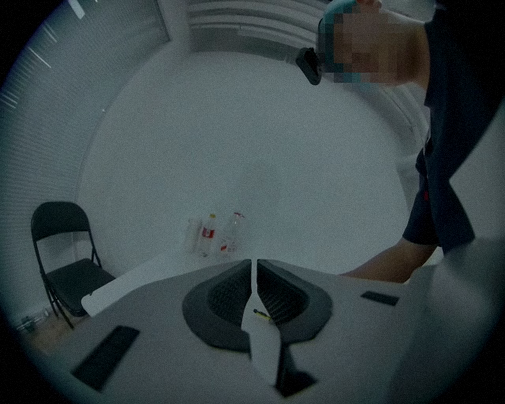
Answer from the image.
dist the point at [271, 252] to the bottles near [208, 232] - 38.7 cm.
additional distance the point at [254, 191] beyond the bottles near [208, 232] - 9.4 cm.
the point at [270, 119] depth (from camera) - 74.6 cm.
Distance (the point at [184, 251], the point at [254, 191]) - 53.3 cm.
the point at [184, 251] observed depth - 58.6 cm.
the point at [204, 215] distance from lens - 65.5 cm.
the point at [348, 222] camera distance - 74.7 cm.
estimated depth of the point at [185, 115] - 69.1 cm.
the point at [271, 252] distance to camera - 68.1 cm.
